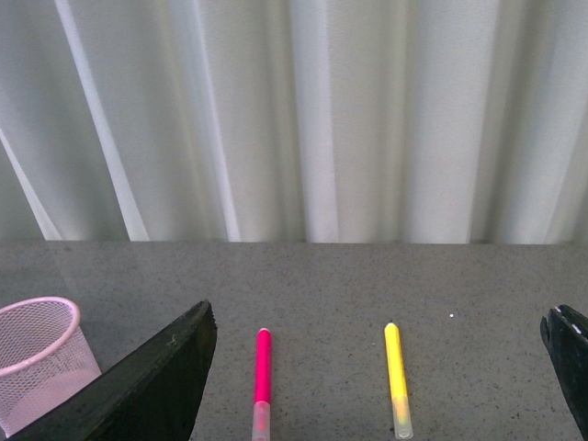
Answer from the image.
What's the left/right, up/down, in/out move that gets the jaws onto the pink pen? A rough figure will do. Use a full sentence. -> The hand-frame displacement from the fingertips to the pink pen is 9cm to the left, 24cm down and 19cm forward.
